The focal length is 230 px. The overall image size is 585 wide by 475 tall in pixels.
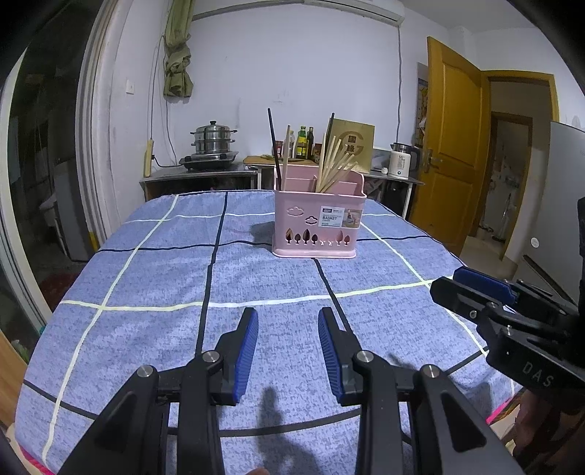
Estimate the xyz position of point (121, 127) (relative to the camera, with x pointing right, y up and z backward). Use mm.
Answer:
(-883, 673, -779)

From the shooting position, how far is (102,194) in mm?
822

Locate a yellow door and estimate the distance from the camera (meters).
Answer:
(453,146), 1.244 meters

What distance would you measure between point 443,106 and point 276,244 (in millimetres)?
1729

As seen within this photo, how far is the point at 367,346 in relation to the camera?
21.7cm

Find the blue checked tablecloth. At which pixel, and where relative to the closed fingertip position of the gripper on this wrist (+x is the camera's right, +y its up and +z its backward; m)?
[146,329], offset (-0.163, -0.049, -0.078)

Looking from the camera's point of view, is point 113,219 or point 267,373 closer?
point 267,373

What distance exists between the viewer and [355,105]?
55.87 inches

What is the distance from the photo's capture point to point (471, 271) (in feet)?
0.45

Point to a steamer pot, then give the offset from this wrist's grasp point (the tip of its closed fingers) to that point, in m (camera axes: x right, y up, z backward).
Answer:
(213, 141), offset (-0.473, 0.743, -1.072)

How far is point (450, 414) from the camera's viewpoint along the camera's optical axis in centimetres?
4.4

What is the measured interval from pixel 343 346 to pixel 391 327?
0.628 ft

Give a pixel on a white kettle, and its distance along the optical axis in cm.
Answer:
[401,161], 122.8 cm

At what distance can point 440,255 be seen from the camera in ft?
1.31

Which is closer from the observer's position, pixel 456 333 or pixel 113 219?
pixel 456 333

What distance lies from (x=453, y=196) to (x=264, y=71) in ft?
5.89

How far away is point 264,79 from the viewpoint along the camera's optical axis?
128.3cm

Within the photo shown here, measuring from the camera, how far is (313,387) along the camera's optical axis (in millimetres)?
177

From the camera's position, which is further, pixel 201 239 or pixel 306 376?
pixel 201 239

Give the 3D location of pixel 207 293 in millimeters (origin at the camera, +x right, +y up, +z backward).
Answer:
(-106, -49, -275)

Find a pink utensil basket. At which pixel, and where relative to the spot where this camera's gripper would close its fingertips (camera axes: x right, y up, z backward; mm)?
(317,223), offset (44, 86, -219)

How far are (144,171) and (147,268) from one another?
1162 mm
